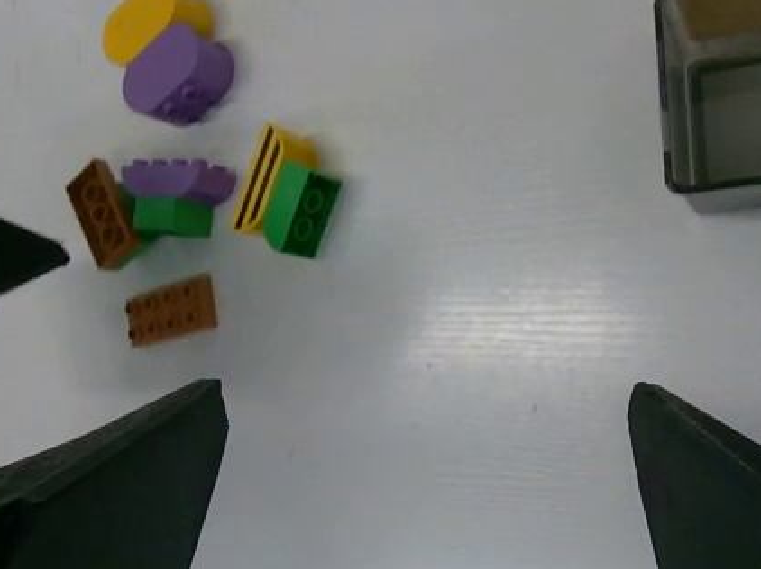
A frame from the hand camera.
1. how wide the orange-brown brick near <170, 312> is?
approximately 3 cm
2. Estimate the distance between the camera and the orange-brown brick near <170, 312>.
approximately 44 cm
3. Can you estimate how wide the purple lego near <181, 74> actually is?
approximately 5 cm
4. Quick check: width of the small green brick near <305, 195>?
approximately 3 cm
